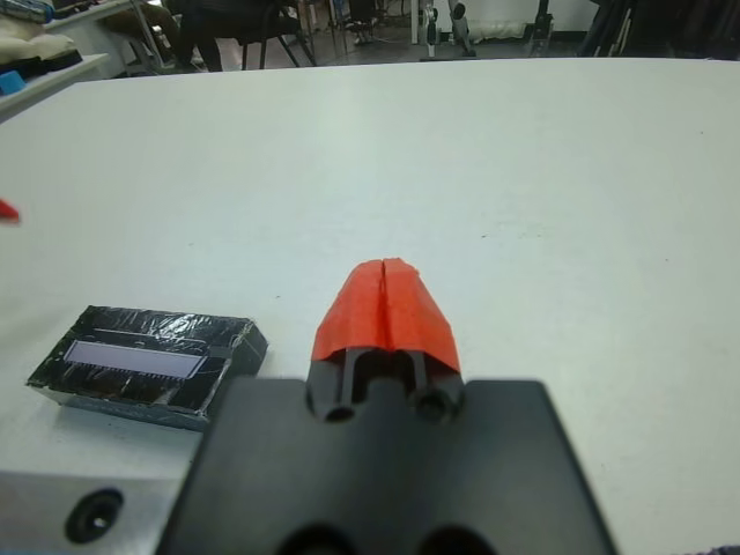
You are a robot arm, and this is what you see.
Based on this photo, what's the distance between the spot at column 66, row 185 and the box at column 146, row 359? Reply in plain English.

My estimate is 342 mm.

quick q: the box at column 146, row 359 farther from cam than the spot at column 474, row 250?

no

Need depth of the spot at column 639, row 398 from the camera. Reply in plain English.

161 mm, roughly.

Could you check which is nearer to the camera, the spot at column 66, row 185 or the spot at column 444, row 30? Reply in plain English.

the spot at column 66, row 185

Camera distance of the spot at column 459, row 38? Reply in plain English.

Roughly 2592 mm from the viewpoint.

Distance from camera: which is greater, the spot at column 128, row 297 or the spot at column 579, row 95? Reply in plain English.

The spot at column 579, row 95 is the farther one.

